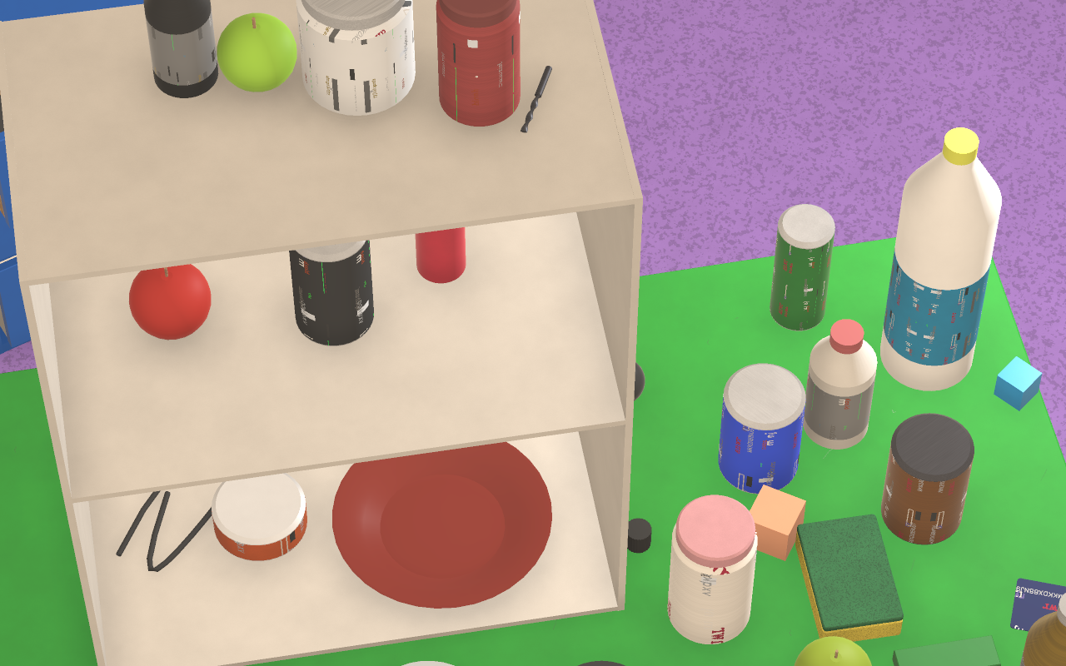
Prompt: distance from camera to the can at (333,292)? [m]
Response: 2.63 m

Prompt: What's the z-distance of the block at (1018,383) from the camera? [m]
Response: 3.00 m

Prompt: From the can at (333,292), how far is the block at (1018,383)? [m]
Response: 0.72 m

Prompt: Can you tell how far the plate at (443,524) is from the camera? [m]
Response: 2.93 m

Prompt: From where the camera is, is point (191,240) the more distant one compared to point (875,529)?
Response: no

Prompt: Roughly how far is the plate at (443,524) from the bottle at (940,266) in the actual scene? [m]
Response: 0.51 m

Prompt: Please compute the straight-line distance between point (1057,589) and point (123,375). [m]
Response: 0.86 m

